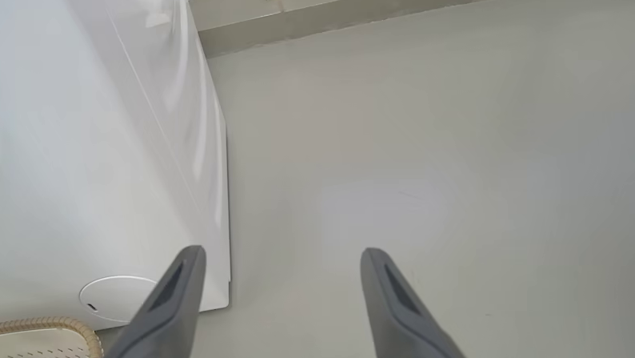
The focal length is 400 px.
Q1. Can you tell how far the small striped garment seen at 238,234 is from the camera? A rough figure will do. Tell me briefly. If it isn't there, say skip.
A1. skip

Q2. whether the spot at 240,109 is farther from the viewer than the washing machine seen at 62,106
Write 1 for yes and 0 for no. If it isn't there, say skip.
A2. 1

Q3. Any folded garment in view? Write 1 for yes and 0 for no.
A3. 0

